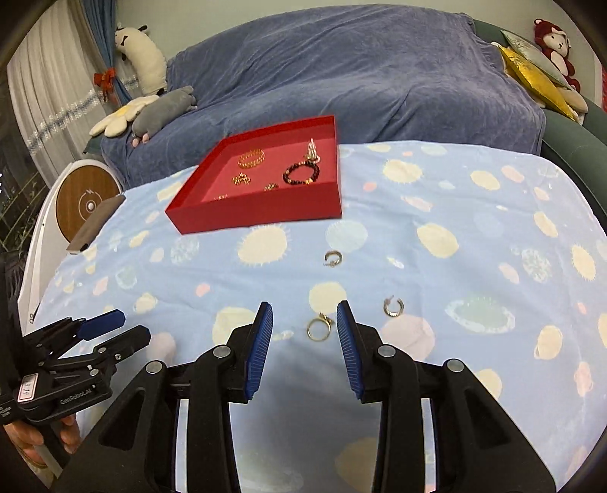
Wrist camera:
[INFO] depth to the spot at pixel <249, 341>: 9 cm
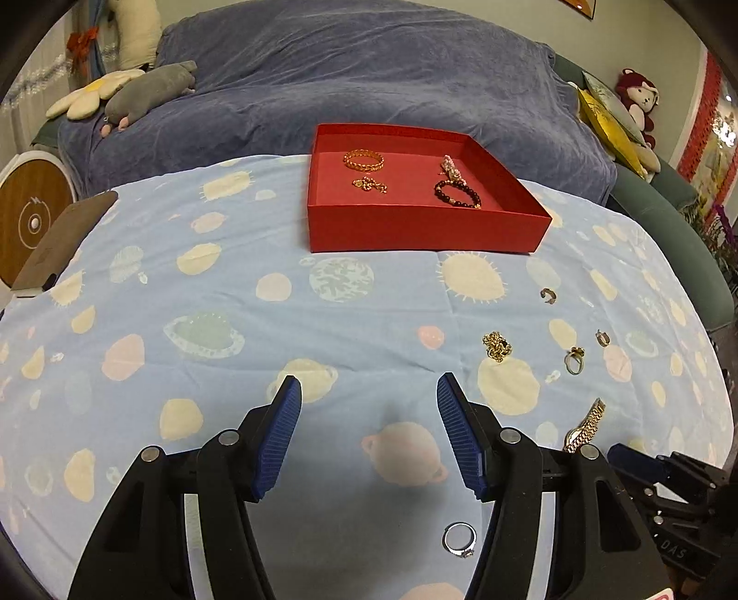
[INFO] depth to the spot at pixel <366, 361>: 19 cm
